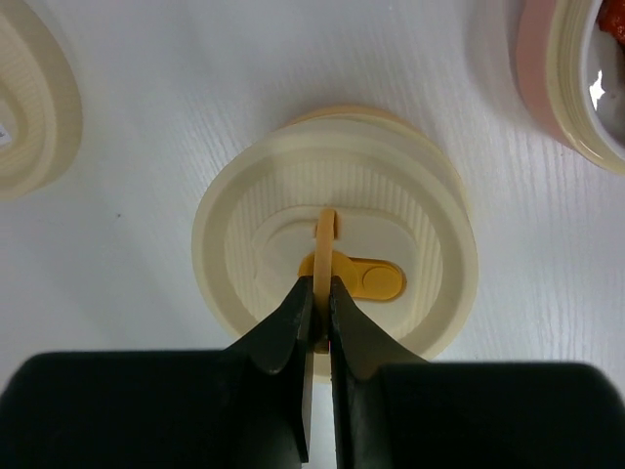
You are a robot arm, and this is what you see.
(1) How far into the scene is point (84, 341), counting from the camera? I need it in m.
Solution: Roughly 0.286 meters from the viewpoint.
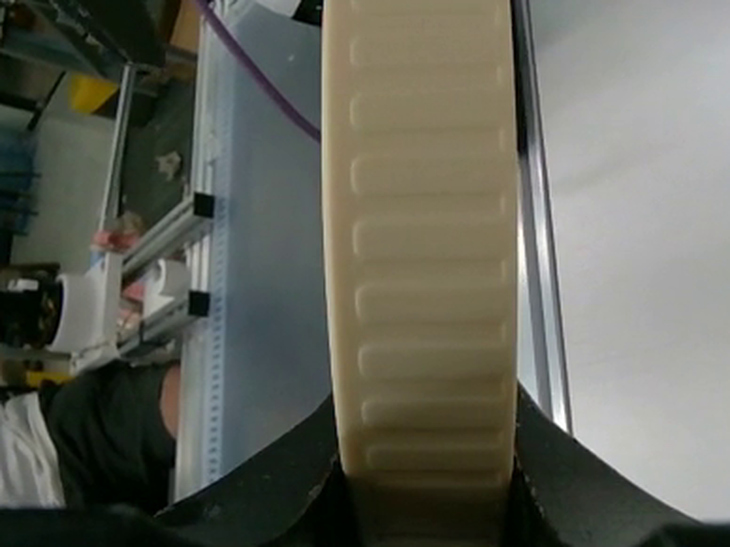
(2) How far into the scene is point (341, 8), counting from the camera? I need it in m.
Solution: Roughly 0.079 meters from the viewpoint.
